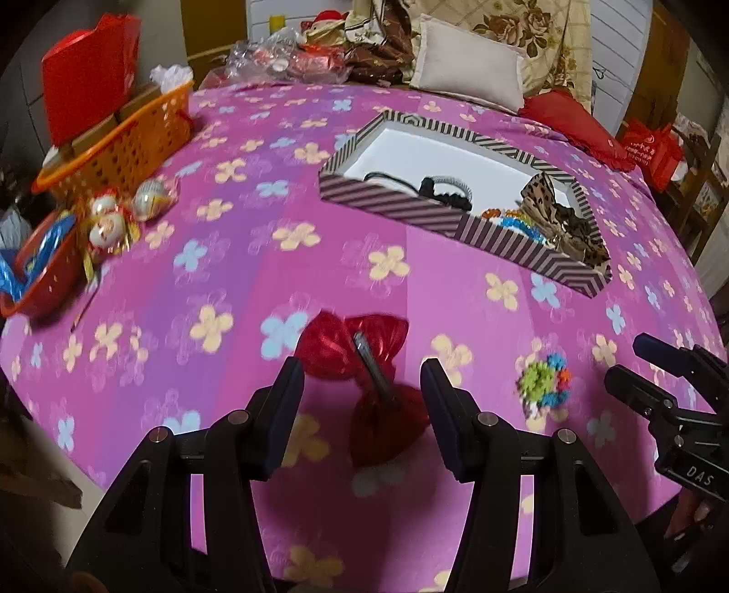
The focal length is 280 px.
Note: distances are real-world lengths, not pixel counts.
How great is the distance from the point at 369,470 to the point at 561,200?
0.44 m

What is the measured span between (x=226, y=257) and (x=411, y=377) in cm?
19.2

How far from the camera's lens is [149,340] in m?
0.19

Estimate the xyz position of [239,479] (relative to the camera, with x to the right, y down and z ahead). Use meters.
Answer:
(-0.029, 0.044, 0.053)

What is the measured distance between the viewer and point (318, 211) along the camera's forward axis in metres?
0.28

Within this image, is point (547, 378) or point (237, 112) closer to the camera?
point (547, 378)

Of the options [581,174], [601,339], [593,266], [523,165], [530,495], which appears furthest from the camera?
[581,174]

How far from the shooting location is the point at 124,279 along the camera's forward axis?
220 millimetres

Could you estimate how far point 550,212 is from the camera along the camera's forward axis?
264mm

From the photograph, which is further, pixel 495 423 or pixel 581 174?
pixel 581 174

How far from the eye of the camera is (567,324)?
0.21 meters

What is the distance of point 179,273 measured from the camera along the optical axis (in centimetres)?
22.7

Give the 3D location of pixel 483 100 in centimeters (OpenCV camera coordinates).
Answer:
(40.2, -64.7, 68.6)

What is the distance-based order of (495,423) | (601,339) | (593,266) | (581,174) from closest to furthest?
(495,423), (601,339), (593,266), (581,174)

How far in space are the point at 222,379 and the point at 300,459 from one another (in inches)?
3.10

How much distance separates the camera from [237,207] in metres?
0.28

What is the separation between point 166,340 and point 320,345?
13.3cm

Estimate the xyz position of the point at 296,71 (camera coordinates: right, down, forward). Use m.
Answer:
(-0.197, -0.697, 0.640)

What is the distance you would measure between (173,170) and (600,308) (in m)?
0.61

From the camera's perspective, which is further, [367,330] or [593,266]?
[593,266]

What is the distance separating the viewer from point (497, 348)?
0.660ft

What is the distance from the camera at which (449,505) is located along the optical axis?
5.40 inches

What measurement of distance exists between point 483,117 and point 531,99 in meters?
0.46
